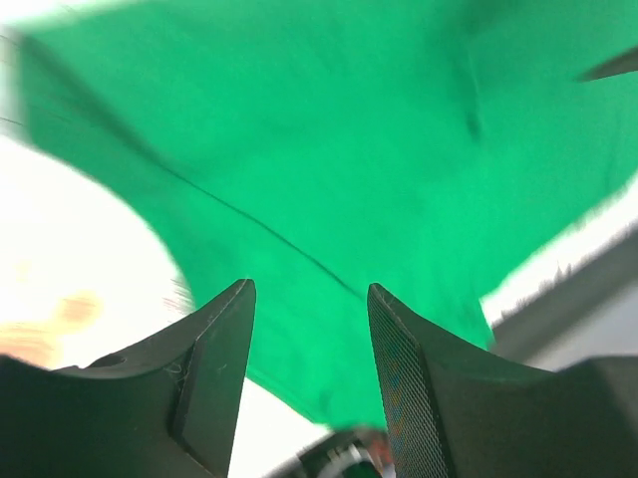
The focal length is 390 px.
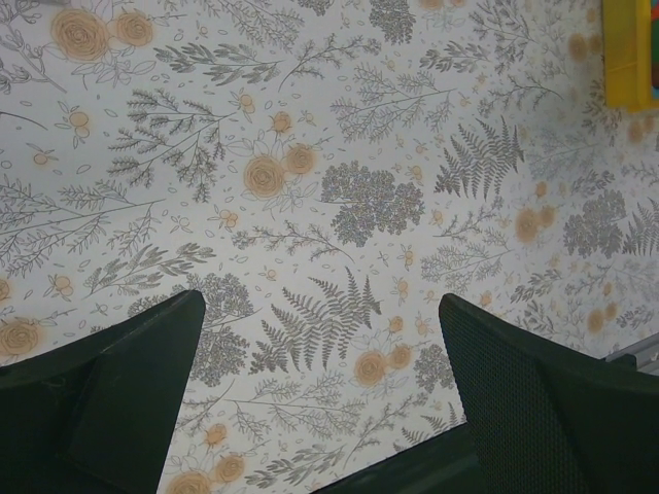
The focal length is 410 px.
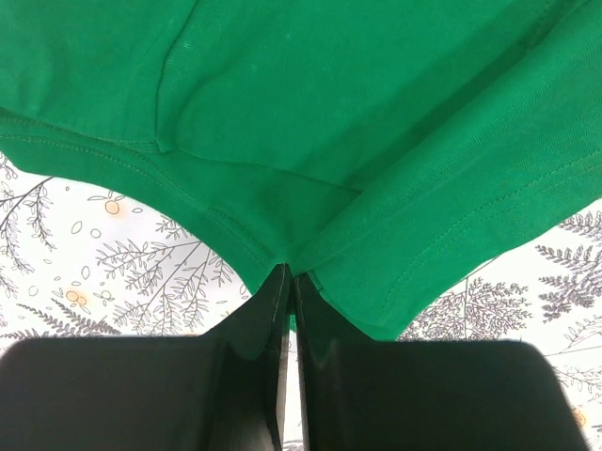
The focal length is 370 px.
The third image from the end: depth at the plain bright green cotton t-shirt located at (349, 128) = 25.7 centimeters.
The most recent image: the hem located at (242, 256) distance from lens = 19.5 centimeters.
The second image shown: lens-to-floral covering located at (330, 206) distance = 41.5 centimeters.
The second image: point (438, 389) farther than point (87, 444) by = 41.6 centimeters.
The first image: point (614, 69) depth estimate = 20.3 centimeters.
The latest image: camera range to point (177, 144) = 16.8 centimeters.
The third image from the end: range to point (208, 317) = 10.3 centimeters.
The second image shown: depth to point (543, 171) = 54.6 centimeters.
